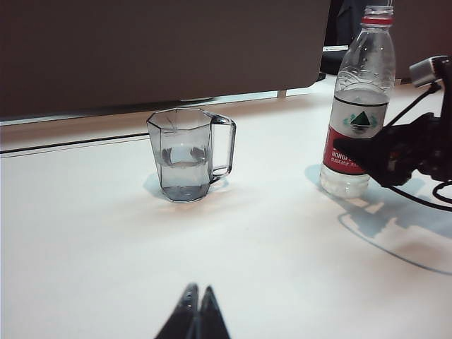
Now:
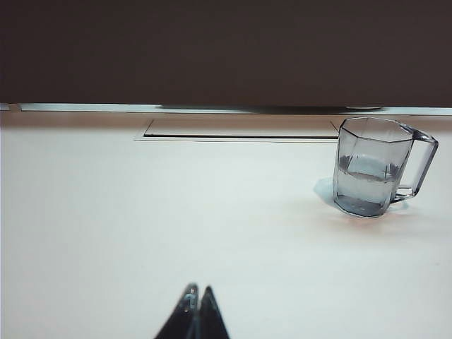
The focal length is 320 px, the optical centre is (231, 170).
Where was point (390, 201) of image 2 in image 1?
[210, 182]
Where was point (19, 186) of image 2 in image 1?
out of view
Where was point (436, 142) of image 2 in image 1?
[233, 123]
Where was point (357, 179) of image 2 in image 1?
[172, 168]
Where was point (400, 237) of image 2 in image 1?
[219, 212]
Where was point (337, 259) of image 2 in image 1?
[161, 248]
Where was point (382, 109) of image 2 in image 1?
[214, 99]
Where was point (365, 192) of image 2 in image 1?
[183, 179]
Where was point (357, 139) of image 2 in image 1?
[160, 131]
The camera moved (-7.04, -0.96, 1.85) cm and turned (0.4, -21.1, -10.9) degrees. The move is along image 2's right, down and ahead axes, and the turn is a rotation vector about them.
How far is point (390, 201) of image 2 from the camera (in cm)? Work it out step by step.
Same point in image 1: (210, 182)
Lens distortion: small
Corrected for the turn = (210, 182) rotated by (-0.4, 21.1, 10.9) degrees = (328, 192)
Disparity in x = 328 - 390 = -62 px
Pixels from centre = 328 - 231 = 97 px
Depth = (focal length * move right - pixels from centre * move ahead) / disparity = (320 * (-7.04) - 97 * 1.85) / (-62) = (-2252.8 - 179.45) / (-62) = -2432.25 / (-62) = 39.2 cm
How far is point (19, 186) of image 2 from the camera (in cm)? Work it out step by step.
Same point in image 1: out of view, so can't triangulate
Estimated depth: about 45.2 cm
